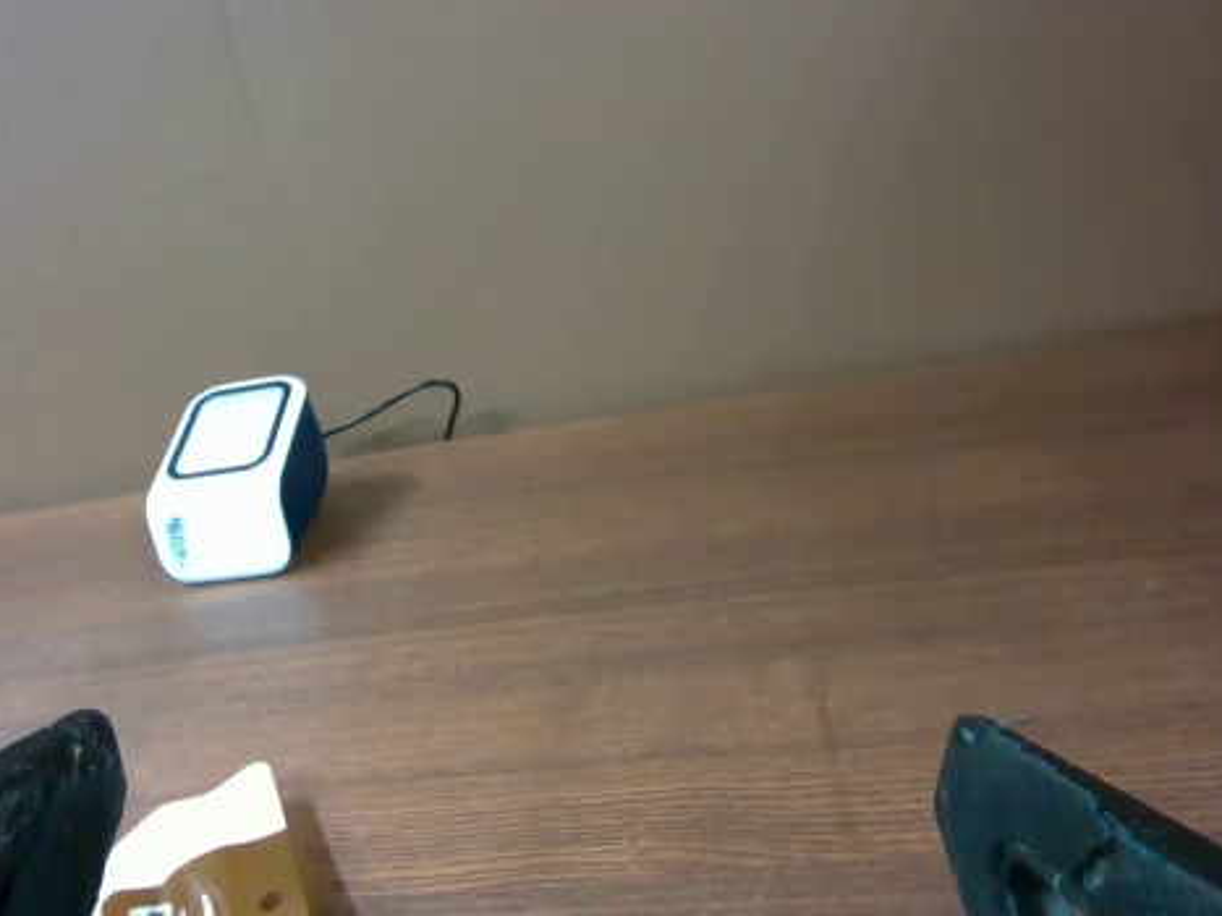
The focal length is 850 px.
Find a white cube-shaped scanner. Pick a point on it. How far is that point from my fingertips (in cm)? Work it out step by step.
Where the fingertips would meet: at (528, 754), depth ~ 9.5 cm
White cube-shaped scanner: at (234, 501), depth ~ 50.1 cm
Ahead = object depth - fingertip depth = 50.1 - 9.5 = 40.6 cm
Right of the fingertips ~ -17.5 cm
Down from the fingertips ~ 0.0 cm
Straight-line distance = sqrt(ahead**2 + right**2 + down**2) = sqrt(40.6**2 + (-17.5)**2 + 0.0**2) = 44.2 cm
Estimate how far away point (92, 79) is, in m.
0.560
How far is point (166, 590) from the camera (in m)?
0.533
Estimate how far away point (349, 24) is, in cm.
53.6
